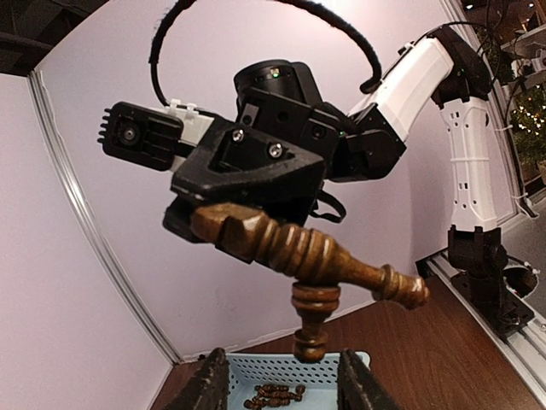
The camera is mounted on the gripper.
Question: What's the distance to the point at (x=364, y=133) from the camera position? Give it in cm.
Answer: around 23.6 cm

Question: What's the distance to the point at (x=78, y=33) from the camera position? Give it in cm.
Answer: around 54.1 cm

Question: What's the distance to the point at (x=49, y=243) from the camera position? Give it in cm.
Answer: around 51.7 cm

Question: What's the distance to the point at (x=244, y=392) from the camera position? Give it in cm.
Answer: around 47.4 cm

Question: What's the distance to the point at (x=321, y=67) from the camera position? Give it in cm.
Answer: around 52.8 cm

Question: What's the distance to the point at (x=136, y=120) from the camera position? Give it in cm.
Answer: around 15.7 cm

